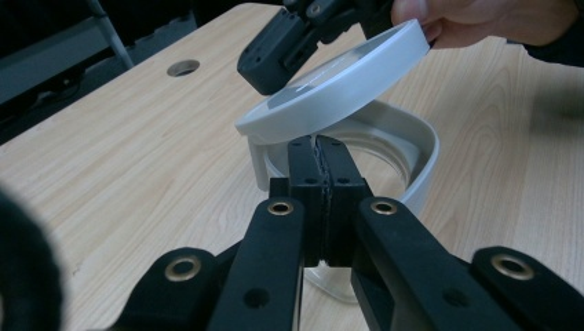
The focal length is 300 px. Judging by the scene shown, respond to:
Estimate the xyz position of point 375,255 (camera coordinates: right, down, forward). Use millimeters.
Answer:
(19, 20, 68)

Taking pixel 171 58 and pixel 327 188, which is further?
pixel 171 58

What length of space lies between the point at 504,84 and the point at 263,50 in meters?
0.310

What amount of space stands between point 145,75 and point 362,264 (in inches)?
18.24

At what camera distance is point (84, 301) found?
0.704 ft

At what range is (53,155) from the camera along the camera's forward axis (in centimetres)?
33.9

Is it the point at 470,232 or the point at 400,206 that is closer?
the point at 400,206

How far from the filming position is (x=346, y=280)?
199 millimetres

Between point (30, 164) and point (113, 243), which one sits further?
point (30, 164)

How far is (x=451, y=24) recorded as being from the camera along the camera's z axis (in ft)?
0.608

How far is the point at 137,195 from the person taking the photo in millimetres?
280

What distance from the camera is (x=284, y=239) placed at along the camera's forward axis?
6.6 centimetres

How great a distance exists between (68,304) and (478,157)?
34.7 centimetres

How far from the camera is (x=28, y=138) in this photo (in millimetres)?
367

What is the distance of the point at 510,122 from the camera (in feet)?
0.952

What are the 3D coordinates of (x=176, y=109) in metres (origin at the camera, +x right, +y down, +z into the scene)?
(-0.143, -0.070, 0.371)

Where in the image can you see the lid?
(338, 83)

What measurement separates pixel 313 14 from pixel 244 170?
6.75 inches
